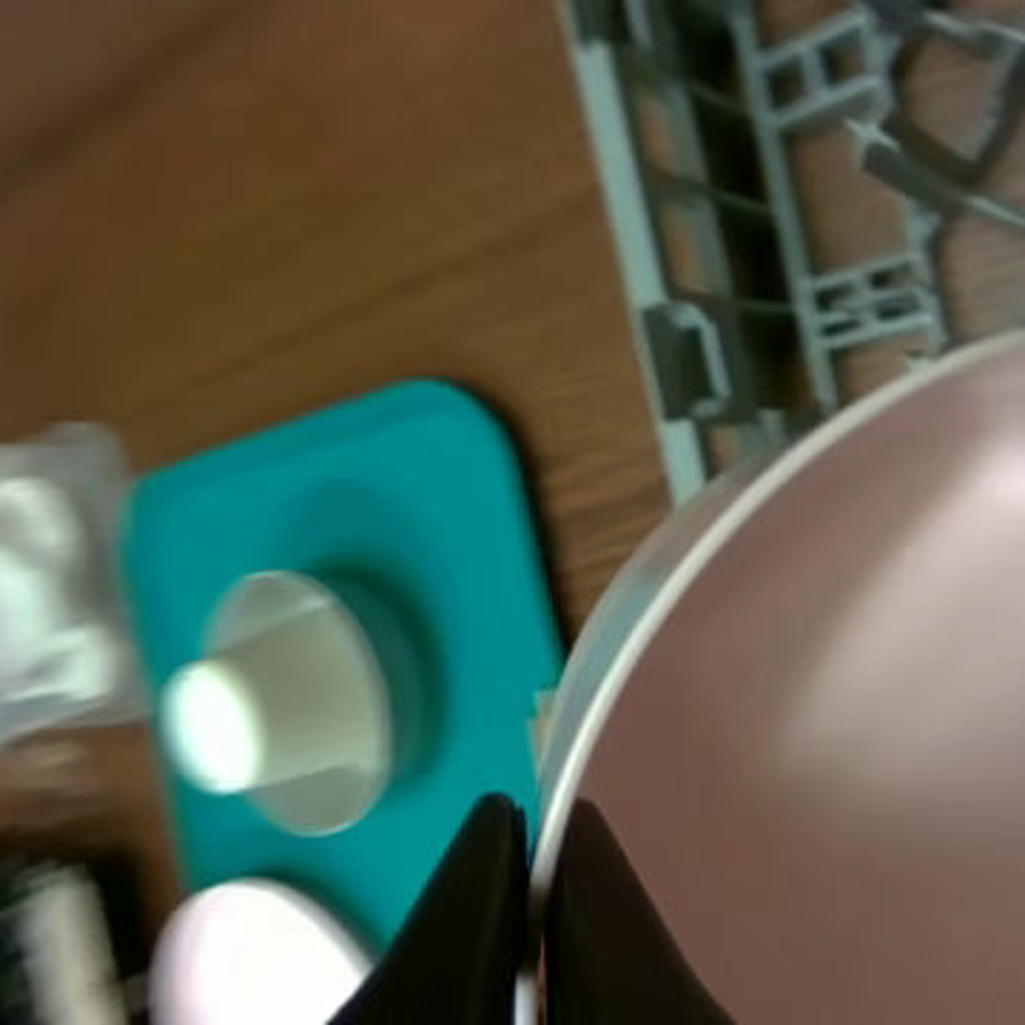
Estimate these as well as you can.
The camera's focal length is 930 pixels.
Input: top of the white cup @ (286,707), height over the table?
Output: 0.089 metres
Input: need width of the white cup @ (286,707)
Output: 0.091 metres
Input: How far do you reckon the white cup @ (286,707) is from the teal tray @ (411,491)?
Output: 0.108 metres
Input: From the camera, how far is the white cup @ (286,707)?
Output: 0.373 metres
